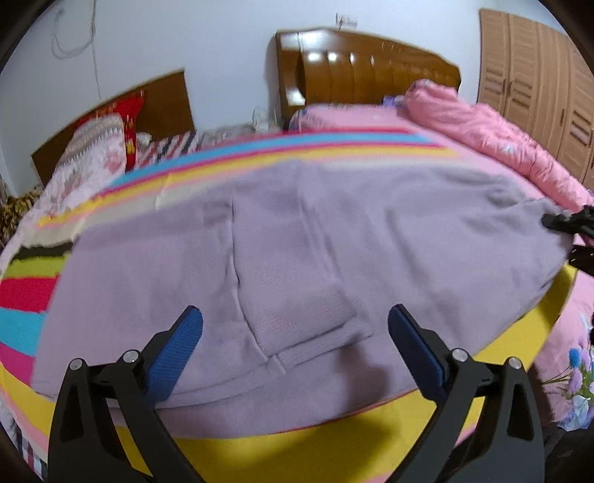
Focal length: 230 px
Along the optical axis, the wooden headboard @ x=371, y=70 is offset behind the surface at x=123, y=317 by 1.07 m.
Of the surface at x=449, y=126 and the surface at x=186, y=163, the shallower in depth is the surface at x=186, y=163.
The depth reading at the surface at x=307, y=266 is 0.15 m.
